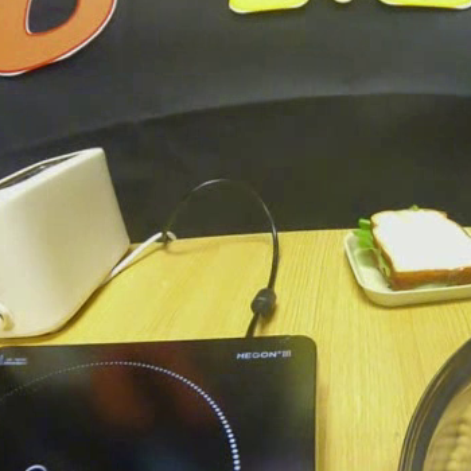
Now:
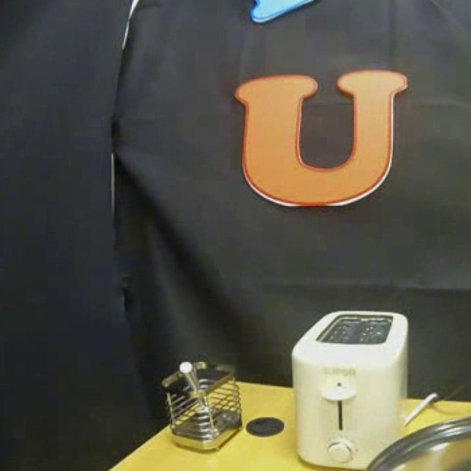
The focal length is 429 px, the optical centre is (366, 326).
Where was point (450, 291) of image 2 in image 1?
[188, 114]
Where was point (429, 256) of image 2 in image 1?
[160, 86]
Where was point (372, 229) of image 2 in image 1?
[101, 74]
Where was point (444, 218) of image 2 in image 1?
[180, 44]
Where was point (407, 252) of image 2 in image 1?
[135, 87]
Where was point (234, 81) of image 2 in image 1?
out of view
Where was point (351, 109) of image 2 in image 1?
out of view
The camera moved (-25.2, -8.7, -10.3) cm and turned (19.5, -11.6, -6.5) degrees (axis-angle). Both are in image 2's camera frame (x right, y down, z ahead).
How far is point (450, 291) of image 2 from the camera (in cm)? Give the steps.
Match in image 1: (188, 114)
Lens distortion: too large to triangulate
Depth: about 71.8 cm
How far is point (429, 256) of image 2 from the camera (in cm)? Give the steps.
Match in image 1: (160, 86)
Lens distortion: too large to triangulate
Depth: about 71.4 cm
